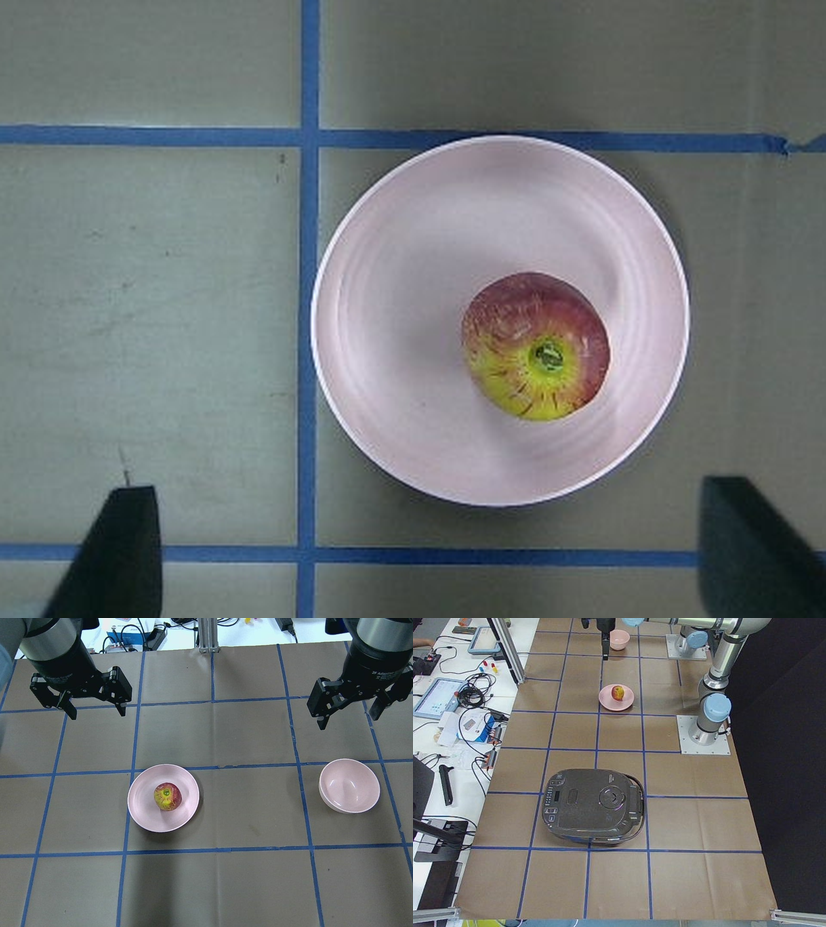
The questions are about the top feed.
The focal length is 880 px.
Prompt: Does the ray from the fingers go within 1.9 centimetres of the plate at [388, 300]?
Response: Nope.

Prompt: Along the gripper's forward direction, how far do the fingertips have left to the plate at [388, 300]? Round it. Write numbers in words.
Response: Thirty-two centimetres.

